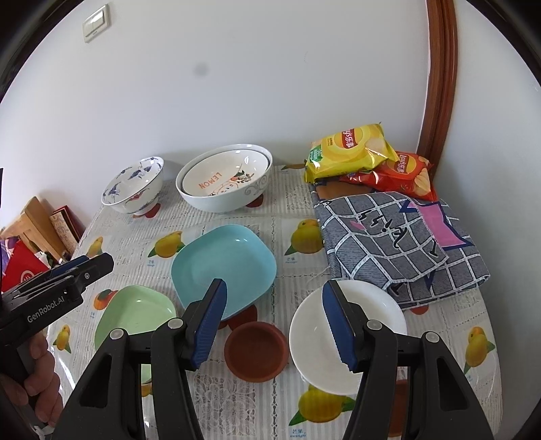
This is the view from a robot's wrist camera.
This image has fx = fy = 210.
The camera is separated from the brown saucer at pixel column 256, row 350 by 207 mm.
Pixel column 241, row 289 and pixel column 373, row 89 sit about 500 mm from each other.
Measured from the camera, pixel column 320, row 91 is 377 mm away.
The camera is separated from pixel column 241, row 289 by 276 mm.
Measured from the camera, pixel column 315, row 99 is 391 mm away.
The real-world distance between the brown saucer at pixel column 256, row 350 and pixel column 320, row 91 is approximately 487 mm.
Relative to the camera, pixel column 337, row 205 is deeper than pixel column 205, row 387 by 115 mm.
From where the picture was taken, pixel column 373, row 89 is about 363 mm away.
